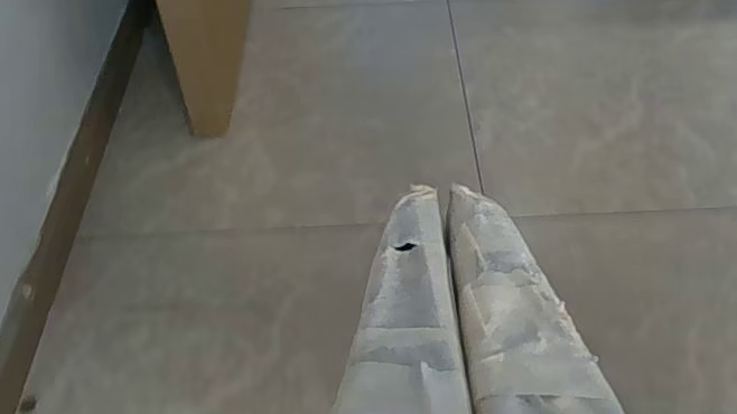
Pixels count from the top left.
How far from the camera would you say the point at (x=668, y=178) is?
Approximately 43.8 inches.

Tell me the distance between the camera and the point at (x=684, y=54).
About 53.0 inches from the camera.

Let me know the depth of the point at (x=292, y=77).
Close to 52.5 inches.

Between the point at (x=268, y=349) and the point at (x=668, y=178), what's the distance?
Around 25.8 inches.

What's the spatial distance between the point at (x=64, y=344) and the point at (x=235, y=213)?
roughly 11.8 inches

Give the 3D distance separating the point at (x=292, y=77) and the point at (x=684, y=54).
I get 28.3 inches.

